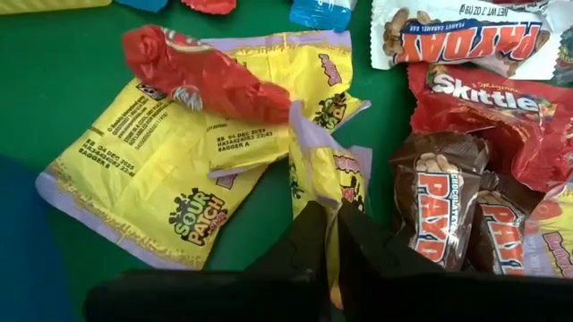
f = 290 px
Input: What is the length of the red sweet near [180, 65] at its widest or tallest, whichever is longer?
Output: 3.3 inches
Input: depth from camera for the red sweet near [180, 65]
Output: 4.9 inches
